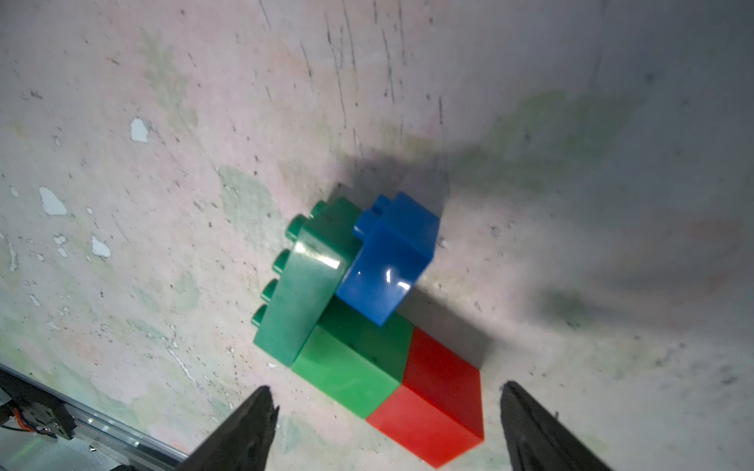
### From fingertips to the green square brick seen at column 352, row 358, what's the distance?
1.7 centimetres

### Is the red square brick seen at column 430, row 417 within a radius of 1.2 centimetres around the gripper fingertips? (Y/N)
N

